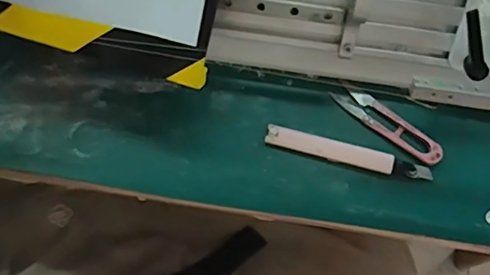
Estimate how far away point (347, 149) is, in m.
0.397
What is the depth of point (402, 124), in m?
0.405
